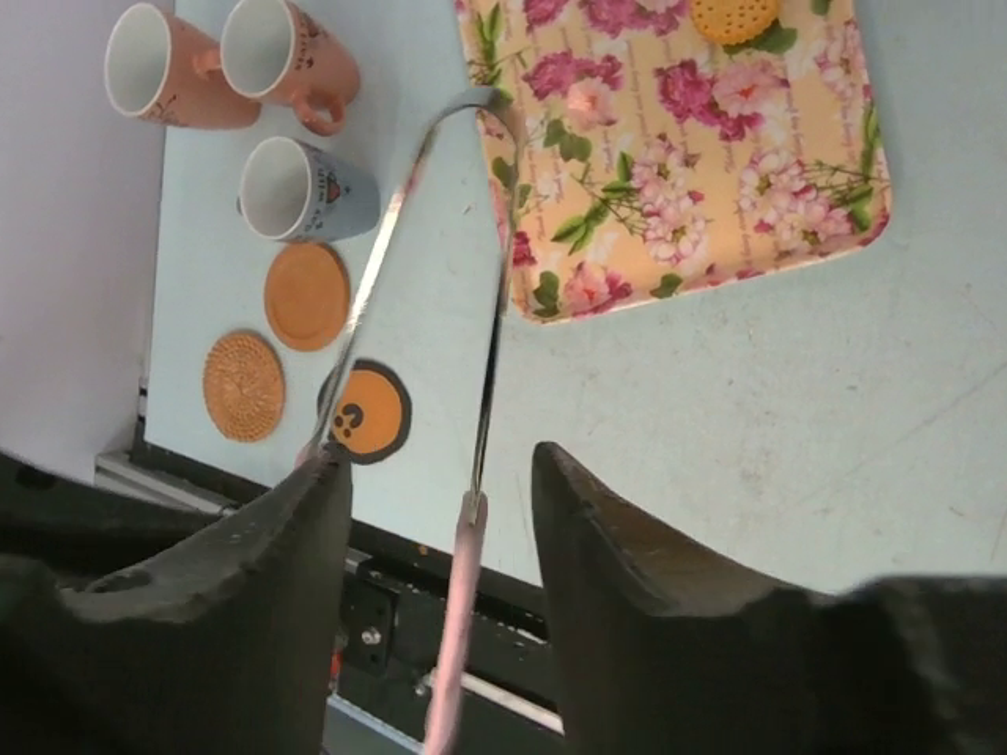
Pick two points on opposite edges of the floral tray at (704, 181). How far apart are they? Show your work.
Real size ≈ 21.6 cm
Opposite edges: (489, 164), (871, 91)
Apparent size = √((871 - 489)² + (164 - 91)²) = 389 px
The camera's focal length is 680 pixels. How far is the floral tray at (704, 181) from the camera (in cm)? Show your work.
Distance = focal length × real size / apparent size = 680 × 21.6 / 389 = 37.8 cm
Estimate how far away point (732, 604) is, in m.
0.06
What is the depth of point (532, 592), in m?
0.47
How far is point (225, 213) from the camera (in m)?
0.60
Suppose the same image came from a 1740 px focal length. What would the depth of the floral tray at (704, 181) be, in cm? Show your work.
Distance = focal length × real size / apparent size = 1740 × 21.6 / 389 = 96.6 cm
